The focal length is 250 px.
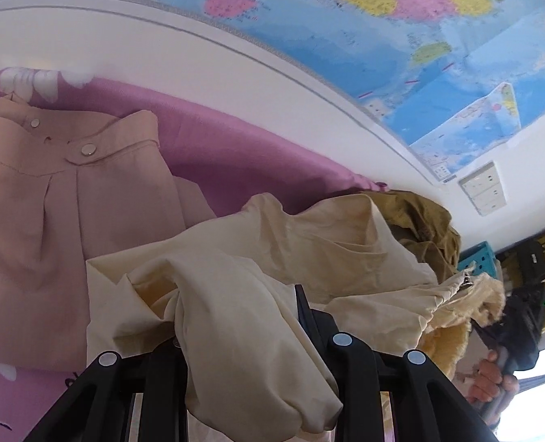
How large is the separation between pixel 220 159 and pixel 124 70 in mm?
151

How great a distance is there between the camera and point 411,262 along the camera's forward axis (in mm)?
268

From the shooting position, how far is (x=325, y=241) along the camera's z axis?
25.2 cm

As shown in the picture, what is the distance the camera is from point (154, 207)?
0.183 m

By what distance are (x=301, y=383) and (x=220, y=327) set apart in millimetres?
29

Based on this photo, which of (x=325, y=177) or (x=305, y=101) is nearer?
(x=305, y=101)

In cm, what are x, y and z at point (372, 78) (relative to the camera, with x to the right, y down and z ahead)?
(10.4, -14.6, 21.2)

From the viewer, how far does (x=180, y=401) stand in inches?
2.15

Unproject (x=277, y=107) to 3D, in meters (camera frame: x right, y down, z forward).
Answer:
(0.006, -0.122, 0.250)

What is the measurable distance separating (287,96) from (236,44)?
0.257ft

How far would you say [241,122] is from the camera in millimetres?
259

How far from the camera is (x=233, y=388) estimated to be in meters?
0.058

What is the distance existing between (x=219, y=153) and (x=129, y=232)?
147 mm

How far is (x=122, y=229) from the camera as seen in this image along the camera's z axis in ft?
0.535

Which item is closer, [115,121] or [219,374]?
[219,374]

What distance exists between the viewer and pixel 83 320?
0.388 ft

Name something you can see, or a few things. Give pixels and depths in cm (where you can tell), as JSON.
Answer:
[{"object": "crumpled cream garment", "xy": [299, 245], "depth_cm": 25.1}, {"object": "teal basket", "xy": [479, 257]}, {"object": "pink bed sheet", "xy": [239, 171], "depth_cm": 30.3}, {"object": "flat pink garment", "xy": [35, 233]}]

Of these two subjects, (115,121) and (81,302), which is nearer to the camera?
(81,302)
